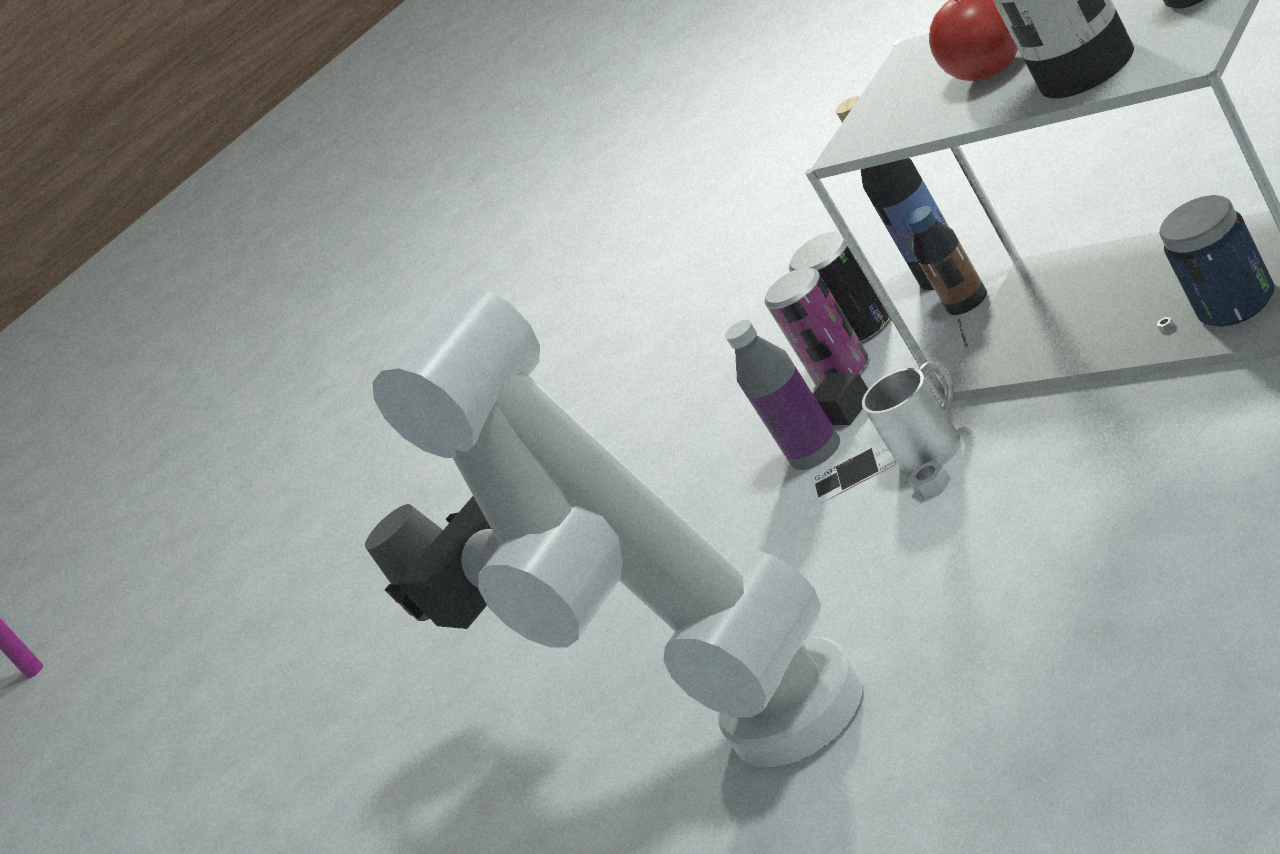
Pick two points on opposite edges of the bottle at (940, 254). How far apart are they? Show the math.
True span: about 12.4 cm
Edge pixels: (915, 210), (971, 308)
Apparent span = sqrt((971 - 915)^2 + (308 - 210)^2) = 113 px
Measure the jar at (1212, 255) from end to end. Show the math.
True span: about 11.9 cm
Edge pixels: (1186, 202), (1245, 319)
Apparent span = sqrt((1245 - 1186)^2 + (319 - 202)^2) = 131 px
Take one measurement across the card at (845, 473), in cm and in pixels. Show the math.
True span: about 8.1 cm
Edge pixels: (817, 489), (889, 451)
Apparent span = sqrt((889 - 817)^2 + (489 - 451)^2) = 81 px
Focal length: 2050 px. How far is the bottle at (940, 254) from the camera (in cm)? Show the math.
Depth = focal length * true span / apparent span = 2050 * 12.4 / 113 = 225.0 cm
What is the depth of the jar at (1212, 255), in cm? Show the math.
Depth = focal length * true span / apparent span = 2050 * 11.9 / 131 = 186.2 cm
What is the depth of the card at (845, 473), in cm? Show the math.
Depth = focal length * true span / apparent span = 2050 * 8.1 / 81 = 205.0 cm
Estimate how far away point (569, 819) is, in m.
1.850
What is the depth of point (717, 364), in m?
2.397
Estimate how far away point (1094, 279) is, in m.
2.074
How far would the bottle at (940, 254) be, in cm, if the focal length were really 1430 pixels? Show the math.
Depth = focal length * true span / apparent span = 1430 * 12.4 / 113 = 156.9 cm
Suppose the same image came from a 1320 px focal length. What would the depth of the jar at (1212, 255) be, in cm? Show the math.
Depth = focal length * true span / apparent span = 1320 * 11.9 / 131 = 119.9 cm
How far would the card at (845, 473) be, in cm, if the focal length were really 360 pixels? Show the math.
Depth = focal length * true span / apparent span = 360 * 8.1 / 81 = 36.0 cm
